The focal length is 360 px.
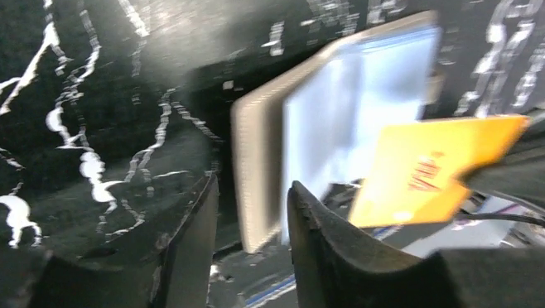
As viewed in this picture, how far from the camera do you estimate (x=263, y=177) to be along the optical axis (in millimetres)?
182

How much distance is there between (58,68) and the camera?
0.123 metres

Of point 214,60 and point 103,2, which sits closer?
point 103,2

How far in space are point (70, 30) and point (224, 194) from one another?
116 mm

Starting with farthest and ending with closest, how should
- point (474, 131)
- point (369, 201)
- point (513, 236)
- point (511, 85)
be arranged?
1. point (513, 236)
2. point (511, 85)
3. point (369, 201)
4. point (474, 131)

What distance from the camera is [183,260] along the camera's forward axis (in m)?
0.086

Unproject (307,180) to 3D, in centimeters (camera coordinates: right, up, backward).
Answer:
(2.0, -1.5, -21.1)

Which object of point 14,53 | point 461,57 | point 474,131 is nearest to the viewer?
point 14,53

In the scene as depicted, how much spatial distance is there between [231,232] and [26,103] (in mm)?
141

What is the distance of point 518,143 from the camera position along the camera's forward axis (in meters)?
0.154

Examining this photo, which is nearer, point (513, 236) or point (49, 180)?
point (49, 180)

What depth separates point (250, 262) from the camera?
264 mm

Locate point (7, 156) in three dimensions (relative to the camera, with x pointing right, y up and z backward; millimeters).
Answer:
(-99, -1, -129)

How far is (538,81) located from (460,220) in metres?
0.200

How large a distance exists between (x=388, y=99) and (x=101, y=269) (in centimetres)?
20.7

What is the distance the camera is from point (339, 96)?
203 millimetres

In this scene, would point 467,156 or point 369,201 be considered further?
point 369,201

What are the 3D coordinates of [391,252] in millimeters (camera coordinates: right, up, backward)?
(24, -20, -76)

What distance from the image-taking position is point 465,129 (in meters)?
0.137

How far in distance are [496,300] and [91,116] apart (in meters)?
0.144

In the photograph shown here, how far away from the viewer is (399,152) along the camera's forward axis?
0.145 m

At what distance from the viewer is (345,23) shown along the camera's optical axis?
0.627 feet

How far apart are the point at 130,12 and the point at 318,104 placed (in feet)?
0.336
